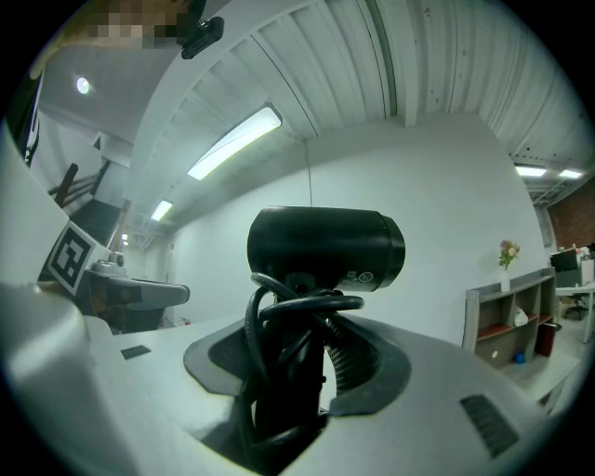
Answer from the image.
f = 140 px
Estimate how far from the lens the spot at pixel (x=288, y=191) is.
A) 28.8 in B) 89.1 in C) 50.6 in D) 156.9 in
C) 50.6 in
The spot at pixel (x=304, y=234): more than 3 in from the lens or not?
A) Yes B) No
A) Yes
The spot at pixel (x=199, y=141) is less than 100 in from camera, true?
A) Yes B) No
A) Yes
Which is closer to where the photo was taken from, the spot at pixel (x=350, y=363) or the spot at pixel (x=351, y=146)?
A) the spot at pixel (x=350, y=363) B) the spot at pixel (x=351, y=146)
A) the spot at pixel (x=350, y=363)
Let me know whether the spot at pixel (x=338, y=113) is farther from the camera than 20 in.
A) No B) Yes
B) Yes
